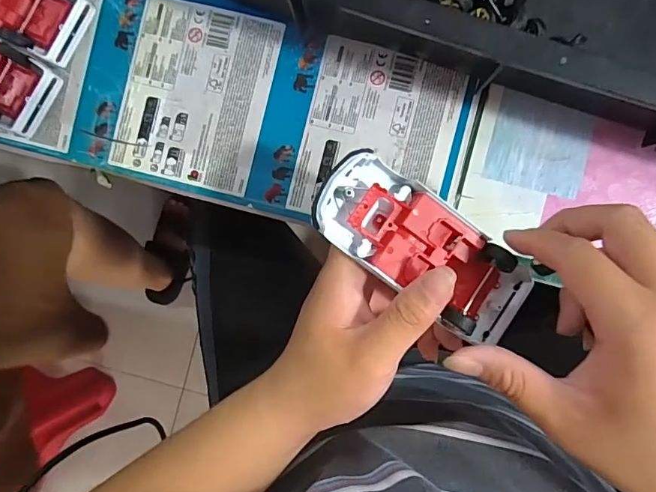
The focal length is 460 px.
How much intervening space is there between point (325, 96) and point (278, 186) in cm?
7.6

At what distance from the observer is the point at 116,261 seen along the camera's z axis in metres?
0.753

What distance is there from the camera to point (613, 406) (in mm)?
191

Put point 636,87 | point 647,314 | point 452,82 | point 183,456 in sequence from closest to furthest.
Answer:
point 647,314
point 636,87
point 183,456
point 452,82

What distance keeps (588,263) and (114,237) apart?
2.335 feet

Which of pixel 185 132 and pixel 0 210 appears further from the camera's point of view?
pixel 0 210

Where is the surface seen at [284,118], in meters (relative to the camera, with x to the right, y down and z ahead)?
(-0.033, -0.096, 0.344)

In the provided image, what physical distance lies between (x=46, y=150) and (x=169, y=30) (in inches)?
5.25

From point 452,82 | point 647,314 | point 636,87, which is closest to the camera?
point 647,314

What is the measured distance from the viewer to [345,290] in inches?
9.75

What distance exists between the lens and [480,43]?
0.801ft

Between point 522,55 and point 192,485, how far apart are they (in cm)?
31.1

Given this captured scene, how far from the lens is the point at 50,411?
0.928 m

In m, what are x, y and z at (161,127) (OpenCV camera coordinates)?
(-0.127, -0.091, 0.351)

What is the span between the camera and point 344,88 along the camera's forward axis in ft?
1.117

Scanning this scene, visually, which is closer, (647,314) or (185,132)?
(647,314)

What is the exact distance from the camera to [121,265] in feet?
2.516

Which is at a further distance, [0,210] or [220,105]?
[0,210]

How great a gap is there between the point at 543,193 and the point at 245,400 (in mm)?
251

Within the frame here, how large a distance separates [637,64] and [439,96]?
138 millimetres

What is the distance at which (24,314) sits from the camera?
1.686 ft

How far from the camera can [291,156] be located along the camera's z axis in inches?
13.54

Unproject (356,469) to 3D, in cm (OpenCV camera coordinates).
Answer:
(1.8, 14.2, 29.0)
